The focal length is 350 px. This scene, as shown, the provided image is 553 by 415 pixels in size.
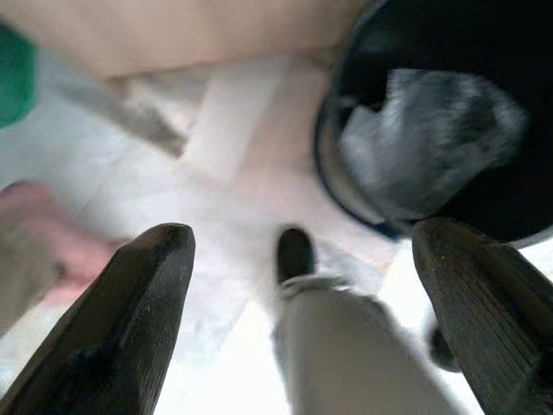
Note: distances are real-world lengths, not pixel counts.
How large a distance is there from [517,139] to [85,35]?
22.90 inches

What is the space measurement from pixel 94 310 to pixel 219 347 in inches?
23.48

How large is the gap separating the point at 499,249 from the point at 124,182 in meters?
0.663

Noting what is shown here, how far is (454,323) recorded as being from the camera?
81 millimetres

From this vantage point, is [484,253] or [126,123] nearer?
[484,253]

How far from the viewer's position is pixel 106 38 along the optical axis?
472 millimetres

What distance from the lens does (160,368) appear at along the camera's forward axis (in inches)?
3.04

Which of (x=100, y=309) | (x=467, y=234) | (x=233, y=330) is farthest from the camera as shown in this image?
(x=233, y=330)

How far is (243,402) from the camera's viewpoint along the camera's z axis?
59.8 cm

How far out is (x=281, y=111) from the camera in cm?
63.0

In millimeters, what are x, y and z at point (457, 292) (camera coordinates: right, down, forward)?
(41, 19, 78)

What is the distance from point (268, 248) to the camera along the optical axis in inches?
24.34

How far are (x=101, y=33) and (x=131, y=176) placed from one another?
0.261 m

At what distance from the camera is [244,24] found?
19.05 inches

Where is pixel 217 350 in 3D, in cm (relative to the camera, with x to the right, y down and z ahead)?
(-10.5, 25.3, 60.7)

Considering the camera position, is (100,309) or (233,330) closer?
(100,309)

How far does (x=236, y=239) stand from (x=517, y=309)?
575 mm

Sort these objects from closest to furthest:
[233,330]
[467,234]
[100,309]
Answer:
[100,309], [467,234], [233,330]

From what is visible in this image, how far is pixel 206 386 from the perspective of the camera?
60.3 cm

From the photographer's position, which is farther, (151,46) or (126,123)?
(126,123)

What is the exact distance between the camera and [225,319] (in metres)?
0.611

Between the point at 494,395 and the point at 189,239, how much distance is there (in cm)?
8.1

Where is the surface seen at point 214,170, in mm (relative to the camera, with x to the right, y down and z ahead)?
(-115, -65, 635)
